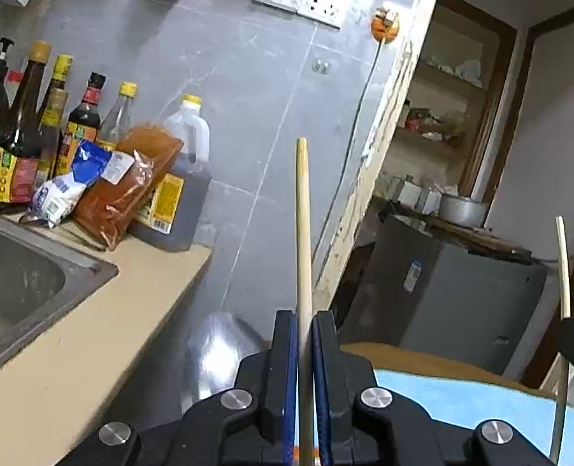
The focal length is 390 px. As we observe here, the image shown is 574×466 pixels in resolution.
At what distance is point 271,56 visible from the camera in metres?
0.651

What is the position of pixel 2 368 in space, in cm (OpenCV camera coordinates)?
(-22.0, 10.6, 23.1)

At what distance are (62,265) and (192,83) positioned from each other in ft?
1.312

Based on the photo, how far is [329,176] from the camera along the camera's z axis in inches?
27.49

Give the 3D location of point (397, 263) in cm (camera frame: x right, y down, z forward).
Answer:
(38.8, 11.0, 133.9)

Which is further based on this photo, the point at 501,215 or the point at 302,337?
the point at 501,215

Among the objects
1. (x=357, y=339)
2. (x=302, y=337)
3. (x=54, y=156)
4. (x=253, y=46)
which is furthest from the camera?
(x=357, y=339)

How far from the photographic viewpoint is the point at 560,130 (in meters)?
1.288

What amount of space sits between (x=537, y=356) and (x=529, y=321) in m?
0.318

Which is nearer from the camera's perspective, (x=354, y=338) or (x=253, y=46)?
(x=253, y=46)

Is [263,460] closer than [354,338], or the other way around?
[263,460]

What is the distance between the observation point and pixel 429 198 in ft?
6.151

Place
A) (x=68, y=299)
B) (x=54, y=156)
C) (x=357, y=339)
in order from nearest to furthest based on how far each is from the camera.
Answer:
(x=68, y=299) → (x=54, y=156) → (x=357, y=339)

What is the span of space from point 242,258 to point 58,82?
489 millimetres

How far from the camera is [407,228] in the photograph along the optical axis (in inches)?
53.74

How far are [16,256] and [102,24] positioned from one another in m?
0.480

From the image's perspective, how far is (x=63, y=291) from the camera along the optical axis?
15.23 inches

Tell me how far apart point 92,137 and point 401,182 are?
1602 mm

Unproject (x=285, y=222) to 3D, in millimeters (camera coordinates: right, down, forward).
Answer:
(-4, -19, 713)

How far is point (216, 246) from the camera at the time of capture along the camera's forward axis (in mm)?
720

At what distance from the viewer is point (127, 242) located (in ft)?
1.947

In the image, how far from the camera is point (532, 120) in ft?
5.046

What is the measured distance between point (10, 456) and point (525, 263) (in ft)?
4.596
